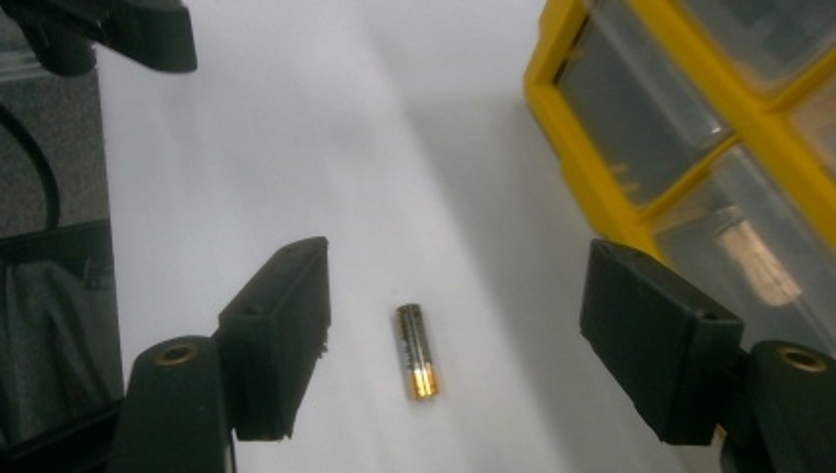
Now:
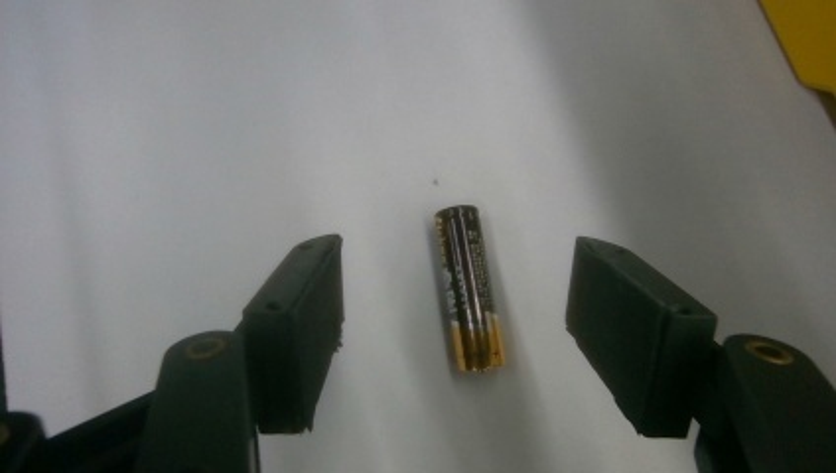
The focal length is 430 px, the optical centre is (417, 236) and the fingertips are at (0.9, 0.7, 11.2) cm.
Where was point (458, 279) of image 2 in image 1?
[411, 345]
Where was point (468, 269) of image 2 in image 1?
[415, 339]
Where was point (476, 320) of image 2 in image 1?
[421, 367]
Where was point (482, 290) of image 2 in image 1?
[424, 351]
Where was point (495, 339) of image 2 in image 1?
[433, 379]
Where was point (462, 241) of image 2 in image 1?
[411, 324]
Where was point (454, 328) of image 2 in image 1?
[409, 374]
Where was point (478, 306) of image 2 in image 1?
[422, 360]
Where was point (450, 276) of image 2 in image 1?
[405, 344]
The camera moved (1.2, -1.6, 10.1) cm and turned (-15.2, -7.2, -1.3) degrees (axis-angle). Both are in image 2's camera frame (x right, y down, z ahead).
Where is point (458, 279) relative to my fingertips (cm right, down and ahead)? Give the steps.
Same point in image 1: (411, 345)
Lens distortion: small
Without the rotation = (411, 345) rotated by (15.2, 7.2, 1.3) degrees = (464, 229)
Parallax in y = 229 − 279 = -50 px
Pixels from centre = 229 − 236 = -7 px
Depth = (focal length × move down − pixels from centre × move ahead) / parallax = (430 × (-1.6) − (-7) × 10.1) / (-50) = (-688 − (-70.7)) / (-50) = -617.3 / (-50) = 12.3 cm
Right of the camera = (x − centre x) × depth / focal length = (458 − 417) × 12.3 / 430 = 1.2 cm
Down from the camera = (y − centre y) × depth / focal length = (279 − 236) × 12.3 / 430 = 1.2 cm
From the fingertips = (right, down, depth) − fingertips = (1.2, 1.2, 12.3) − (0.9, 0.7, 11.2) = (0.3, 0.5, 1.1) cm
Between the fingers? maybe
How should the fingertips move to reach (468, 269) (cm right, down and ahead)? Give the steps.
Same point in image 1: (415, 339)
Lens distortion: small
Without the rotation = (415, 339) rotated by (15.2, 7.2, 1.3) degrees = (468, 224)
Parallax in y = 224 − 269 = -45 px
Pixels from centre = 224 − 236 = -12 px
Depth = (focal length × move down − pixels from centre × move ahead) / parallax = (430 × (-1.6) − (-12) × 10.1) / (-45) = (-688 − (-121.2)) / (-45) = -566.8 / (-45) = 12.6 cm
Right of the camera = (x − centre x) × depth / focal length = (468 − 417) × 12.6 / 430 = 1.5 cm
Down from the camera = (y − centre y) × depth / focal length = (269 − 236) × 12.6 / 430 = 1.0 cm
From the fingertips = (right, down, depth) − fingertips = (1.5, 1.0, 12.6) − (0.9, 0.7, 11.2) = (0.6, 0.3, 1.4) cm
Between the fingers? maybe
